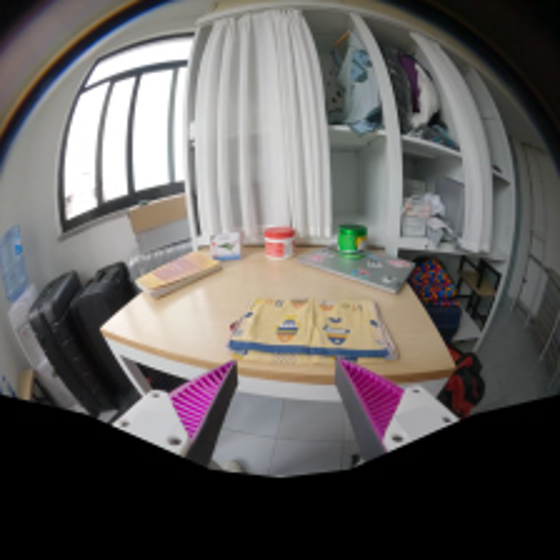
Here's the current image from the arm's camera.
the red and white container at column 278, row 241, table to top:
86 mm
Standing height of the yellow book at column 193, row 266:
26 mm
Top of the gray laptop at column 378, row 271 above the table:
20 mm
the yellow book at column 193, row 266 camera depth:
616 mm
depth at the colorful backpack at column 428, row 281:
850 mm
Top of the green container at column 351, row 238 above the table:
102 mm
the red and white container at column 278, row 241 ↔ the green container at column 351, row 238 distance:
217 mm
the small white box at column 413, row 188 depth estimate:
990 mm
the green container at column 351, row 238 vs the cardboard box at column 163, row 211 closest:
the green container
